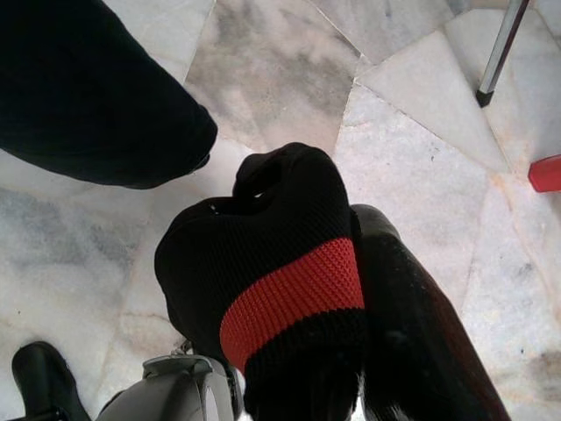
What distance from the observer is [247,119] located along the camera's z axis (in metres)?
0.630

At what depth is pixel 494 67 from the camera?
2.148ft

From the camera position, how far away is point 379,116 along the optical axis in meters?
0.670

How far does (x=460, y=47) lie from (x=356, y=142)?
308mm

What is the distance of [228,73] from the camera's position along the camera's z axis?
24.95 inches

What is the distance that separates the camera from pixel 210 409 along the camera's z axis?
0.993ft

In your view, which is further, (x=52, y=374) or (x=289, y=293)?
(x=52, y=374)

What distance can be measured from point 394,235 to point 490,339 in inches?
29.11

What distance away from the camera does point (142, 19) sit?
0.616 meters

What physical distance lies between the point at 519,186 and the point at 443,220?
7.22 inches

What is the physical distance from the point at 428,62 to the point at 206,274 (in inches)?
29.93

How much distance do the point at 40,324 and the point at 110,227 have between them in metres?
0.180

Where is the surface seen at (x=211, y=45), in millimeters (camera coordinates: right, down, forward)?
(-128, -285, 635)

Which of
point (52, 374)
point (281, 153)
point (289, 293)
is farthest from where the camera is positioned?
point (52, 374)

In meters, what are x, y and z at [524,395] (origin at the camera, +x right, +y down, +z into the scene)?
(0.453, 0.361, 0.658)

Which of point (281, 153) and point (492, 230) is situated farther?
point (492, 230)

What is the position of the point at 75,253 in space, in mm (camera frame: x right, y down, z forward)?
(-334, 81, 563)

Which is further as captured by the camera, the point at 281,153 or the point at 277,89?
the point at 277,89

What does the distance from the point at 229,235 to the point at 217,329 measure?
1.8 centimetres

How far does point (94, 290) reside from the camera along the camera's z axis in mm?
561

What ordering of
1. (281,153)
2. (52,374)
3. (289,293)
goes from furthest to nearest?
(52,374) → (281,153) → (289,293)

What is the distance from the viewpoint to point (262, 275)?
6.0 cm

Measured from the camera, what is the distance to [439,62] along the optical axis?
704 millimetres
